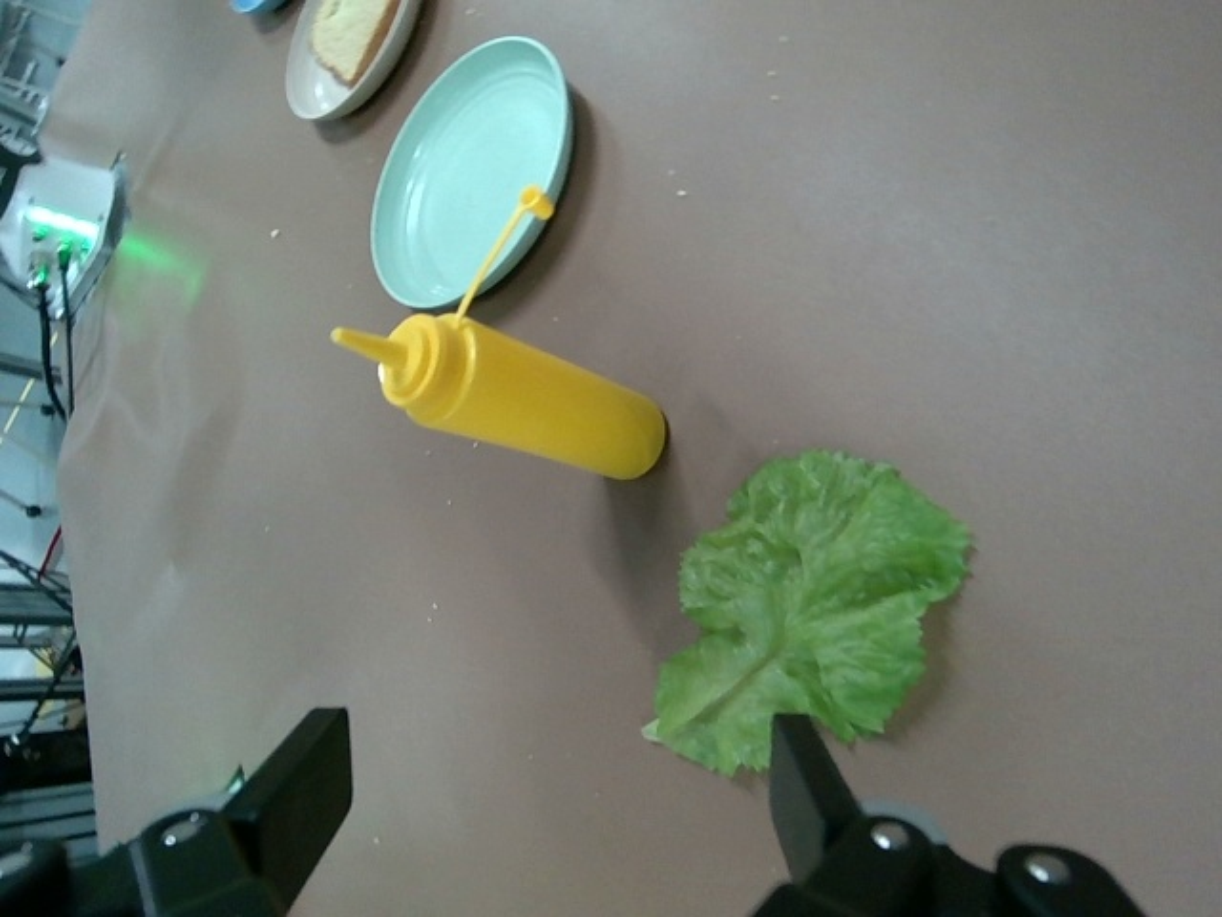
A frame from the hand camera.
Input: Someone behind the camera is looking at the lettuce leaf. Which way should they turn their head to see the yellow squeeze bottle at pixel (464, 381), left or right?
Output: left
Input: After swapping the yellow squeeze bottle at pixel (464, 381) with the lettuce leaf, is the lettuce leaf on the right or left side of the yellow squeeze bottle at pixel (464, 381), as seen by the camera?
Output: left
